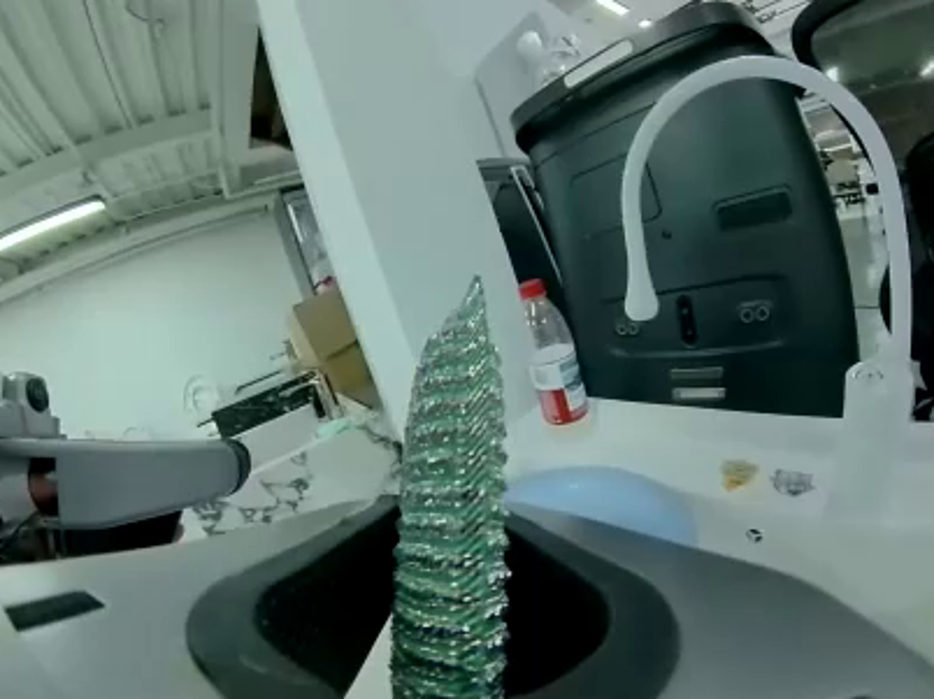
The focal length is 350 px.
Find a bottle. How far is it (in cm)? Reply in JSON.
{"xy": [556, 368], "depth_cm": 42.3}
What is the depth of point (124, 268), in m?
2.94
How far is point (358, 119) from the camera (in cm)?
48.3
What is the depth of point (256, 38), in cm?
146.0
